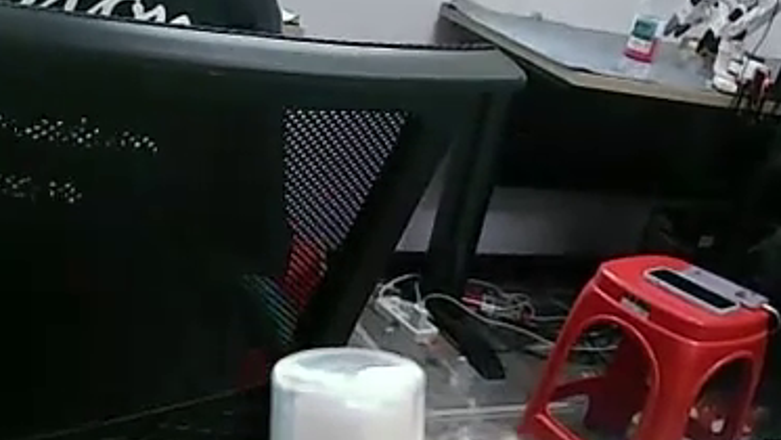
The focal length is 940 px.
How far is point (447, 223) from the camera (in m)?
2.195
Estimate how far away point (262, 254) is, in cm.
50.8
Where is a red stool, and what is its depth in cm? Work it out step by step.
Pixel: (660, 342)
Edges: (560, 334), (749, 416)
Apparent span = √((749 - 560)² + (416 - 334)²) = 206 px
True span ≈ 37.1 cm
Depth = focal length × true span / apparent span = 940 × 37.1 / 206 = 169.3 cm
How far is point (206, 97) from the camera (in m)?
0.346
